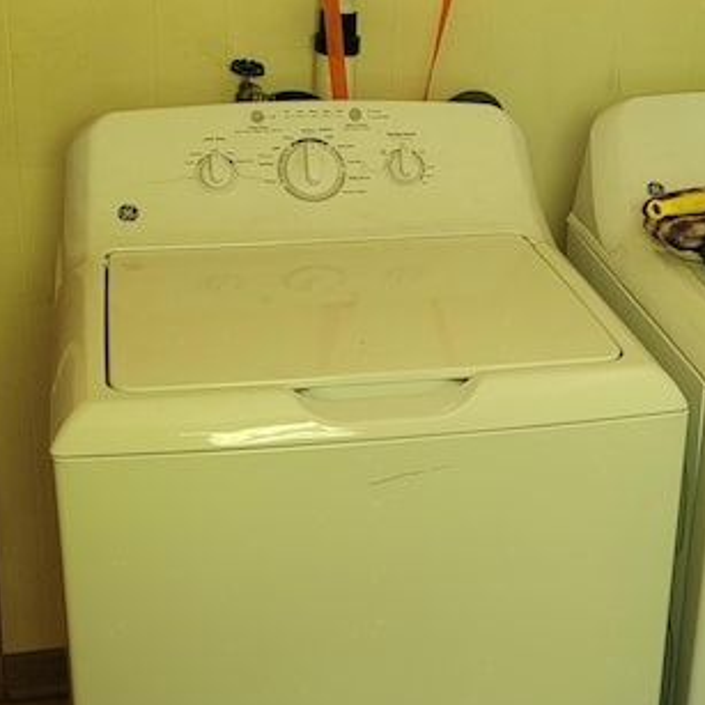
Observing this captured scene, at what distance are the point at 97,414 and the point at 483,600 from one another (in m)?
0.44

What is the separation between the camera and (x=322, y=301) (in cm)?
161

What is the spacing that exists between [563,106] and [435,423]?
862 mm

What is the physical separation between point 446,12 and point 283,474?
88cm

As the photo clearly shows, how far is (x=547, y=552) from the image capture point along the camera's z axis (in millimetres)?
1462

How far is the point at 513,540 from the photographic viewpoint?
145 cm

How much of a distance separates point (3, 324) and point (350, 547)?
2.84 ft

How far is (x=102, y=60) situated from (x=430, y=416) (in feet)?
2.79

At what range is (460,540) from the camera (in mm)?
1436

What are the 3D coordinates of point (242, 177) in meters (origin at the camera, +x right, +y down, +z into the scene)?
(-0.14, -0.22, 1.82)

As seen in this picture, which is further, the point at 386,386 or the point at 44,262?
the point at 44,262

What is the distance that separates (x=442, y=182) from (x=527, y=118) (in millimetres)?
290

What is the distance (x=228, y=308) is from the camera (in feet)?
5.23

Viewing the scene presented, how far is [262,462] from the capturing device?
4.51ft

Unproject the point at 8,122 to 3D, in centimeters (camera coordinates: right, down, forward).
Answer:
(-46, -31, 198)

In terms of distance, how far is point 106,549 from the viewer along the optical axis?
138 centimetres

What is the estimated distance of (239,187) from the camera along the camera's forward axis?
5.97 ft

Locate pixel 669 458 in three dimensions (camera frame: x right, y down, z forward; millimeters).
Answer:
(331, 111, 1461)

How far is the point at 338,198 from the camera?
1.83 meters

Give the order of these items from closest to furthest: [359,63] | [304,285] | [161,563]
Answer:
[161,563]
[304,285]
[359,63]

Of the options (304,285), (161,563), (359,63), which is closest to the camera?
(161,563)

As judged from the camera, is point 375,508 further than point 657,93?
No

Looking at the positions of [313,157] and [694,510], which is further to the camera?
[313,157]
